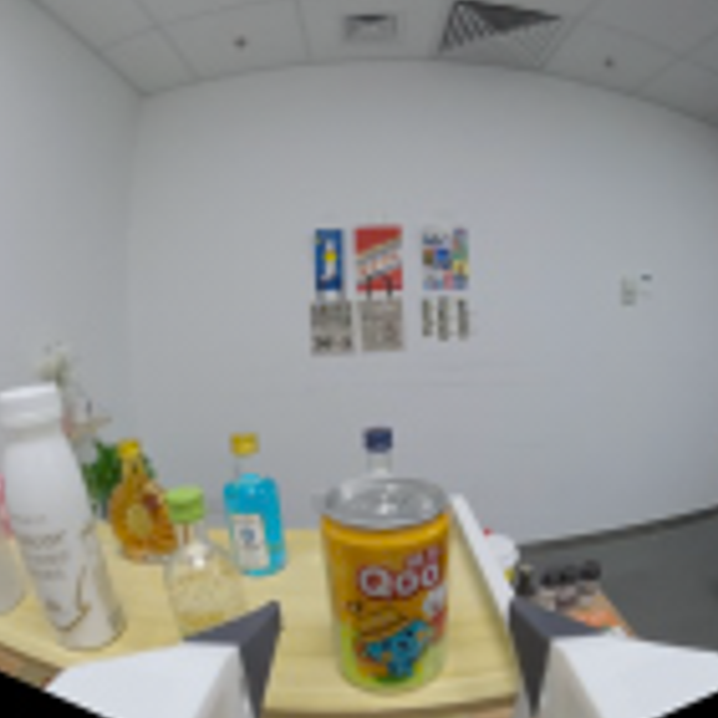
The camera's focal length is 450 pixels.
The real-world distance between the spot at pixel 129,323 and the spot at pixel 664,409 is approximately 2.81 m.
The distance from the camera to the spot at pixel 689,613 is 1.26 m.
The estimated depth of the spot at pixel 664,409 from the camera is 1.99 m.
